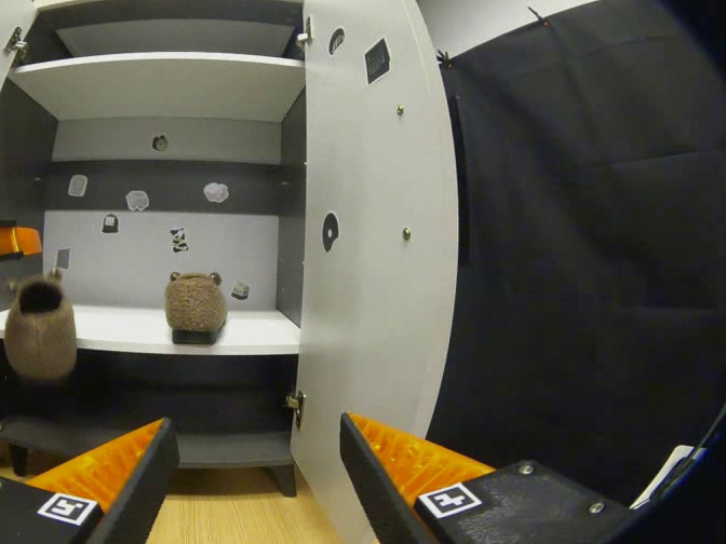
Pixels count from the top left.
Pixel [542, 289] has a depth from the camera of 85 centimetres.
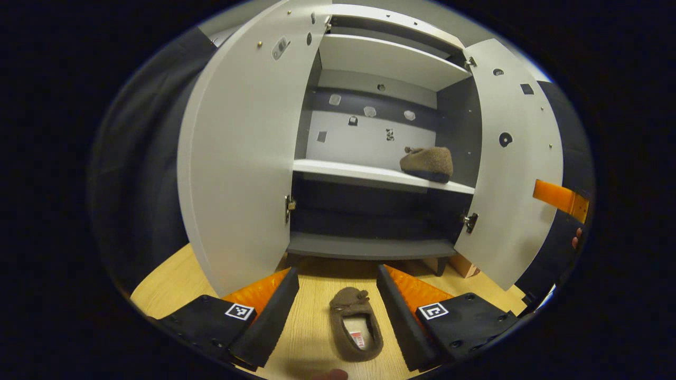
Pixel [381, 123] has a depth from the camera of 59 centimetres.
